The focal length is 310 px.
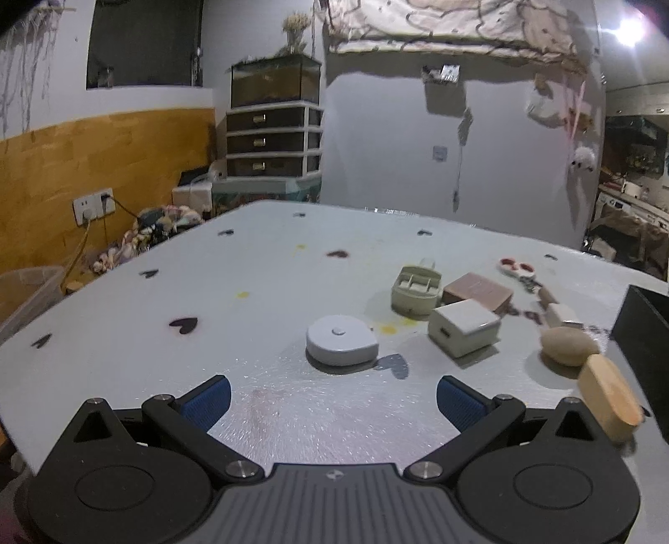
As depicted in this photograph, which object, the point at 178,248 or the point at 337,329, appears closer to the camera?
the point at 337,329

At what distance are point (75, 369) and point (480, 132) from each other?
1.270m

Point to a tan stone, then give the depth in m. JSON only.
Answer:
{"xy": [569, 345], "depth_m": 0.219}

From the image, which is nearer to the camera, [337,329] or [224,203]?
[337,329]

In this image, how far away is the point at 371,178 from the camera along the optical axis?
116.7 centimetres

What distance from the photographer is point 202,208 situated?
108.0cm

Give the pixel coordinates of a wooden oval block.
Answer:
(609, 396)

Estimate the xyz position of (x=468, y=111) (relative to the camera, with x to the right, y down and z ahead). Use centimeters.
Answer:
(49.5, -71.4, 90.5)

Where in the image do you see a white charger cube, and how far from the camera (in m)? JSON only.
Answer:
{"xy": [464, 327], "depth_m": 0.240}

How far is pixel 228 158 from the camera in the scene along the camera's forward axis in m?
1.064

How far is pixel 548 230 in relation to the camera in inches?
39.45

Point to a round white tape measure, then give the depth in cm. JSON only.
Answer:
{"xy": [342, 344], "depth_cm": 23.8}

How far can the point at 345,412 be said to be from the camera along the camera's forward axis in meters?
0.200

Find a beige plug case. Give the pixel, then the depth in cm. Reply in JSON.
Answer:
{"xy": [416, 290], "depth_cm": 31.1}

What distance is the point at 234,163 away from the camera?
1.062m

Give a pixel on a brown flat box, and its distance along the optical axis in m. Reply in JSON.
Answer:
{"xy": [478, 291], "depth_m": 0.320}

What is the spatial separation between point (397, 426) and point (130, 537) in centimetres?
17.9

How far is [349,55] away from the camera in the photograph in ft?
3.024

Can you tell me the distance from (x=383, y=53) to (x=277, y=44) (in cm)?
45.1

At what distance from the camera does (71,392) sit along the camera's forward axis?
185 mm

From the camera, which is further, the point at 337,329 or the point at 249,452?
the point at 337,329

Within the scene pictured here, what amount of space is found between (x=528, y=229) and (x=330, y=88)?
0.962 metres

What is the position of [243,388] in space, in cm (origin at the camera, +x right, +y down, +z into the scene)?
(-6.6, 6.0, 21.5)
